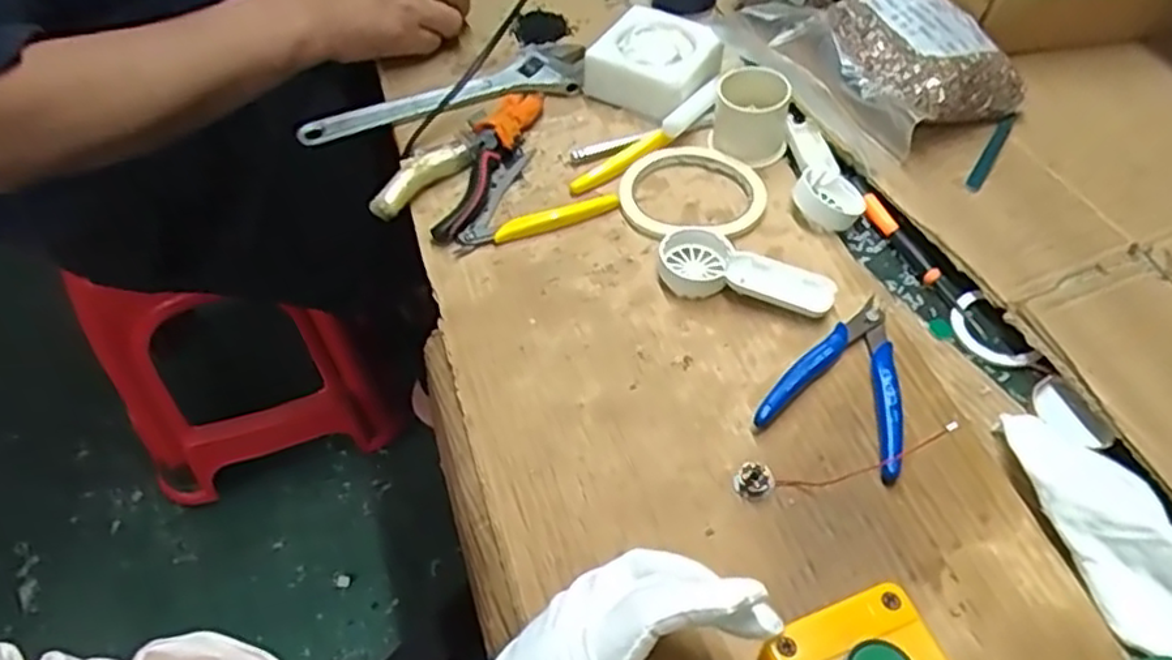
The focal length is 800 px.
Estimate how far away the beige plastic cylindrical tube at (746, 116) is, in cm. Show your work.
Edge pixels: (751, 66), (752, 167)
True span across the line of sight ≈ 7.4 cm
Span in the image = sqrt((752 - 751)^2 + (167 - 66)^2) = 101 px
Depth = focal length * true span / span in the image = 800 * 7.4 / 101 = 58.6 cm
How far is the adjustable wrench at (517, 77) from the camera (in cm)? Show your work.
Edge pixels: (299, 128), (584, 70)
True span across the line of sight ≈ 22.8 cm
Span in the image = sqrt((584 - 299)^2 + (128 - 70)^2) = 291 px
Depth = focal length * true span / span in the image = 800 * 22.8 / 291 = 62.7 cm
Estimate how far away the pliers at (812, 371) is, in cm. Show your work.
Edge pixels: (883, 311), (884, 484)
True span across the line of sight ≈ 10.2 cm
Span in the image = sqrt((884 - 883)^2 + (484 - 311)^2) = 173 px
Depth = focal length * true span / span in the image = 800 * 10.2 / 173 = 47.2 cm
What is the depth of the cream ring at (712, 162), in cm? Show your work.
Edge pixels: (618, 194), (767, 191)
True span across the line of sight ≈ 10.5 cm
Span in the image = sqrt((767 - 618)^2 + (194 - 191)^2) = 149 px
Depth = focal length * true span / span in the image = 800 * 10.5 / 149 = 56.4 cm
